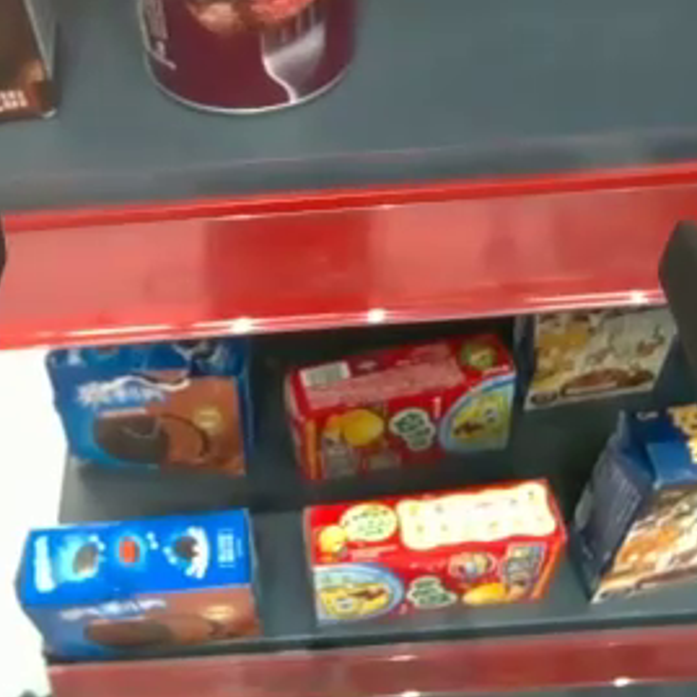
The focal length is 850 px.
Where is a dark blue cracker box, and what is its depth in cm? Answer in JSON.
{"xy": [136, 584], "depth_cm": 49.3}
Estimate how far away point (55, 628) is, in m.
0.52
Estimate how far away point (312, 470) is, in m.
0.62
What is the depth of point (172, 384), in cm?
58.9
